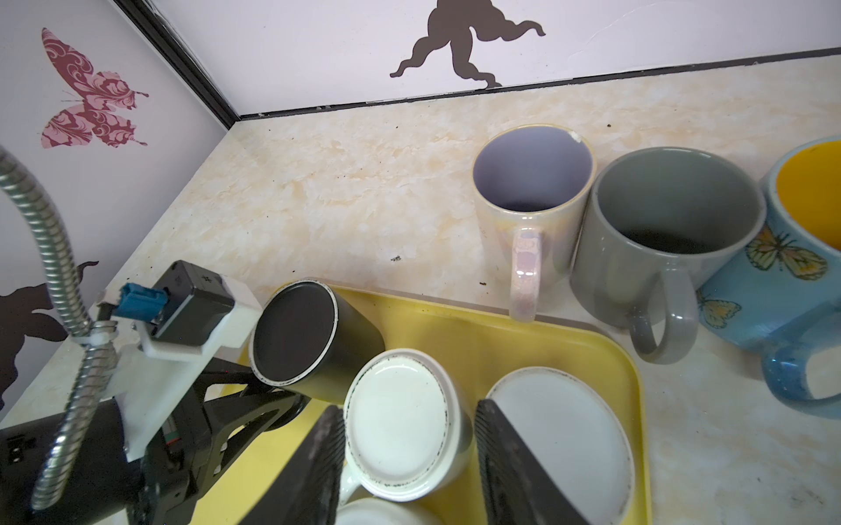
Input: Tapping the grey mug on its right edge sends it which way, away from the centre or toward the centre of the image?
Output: toward the centre
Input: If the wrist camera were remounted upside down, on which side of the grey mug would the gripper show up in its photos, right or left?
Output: right
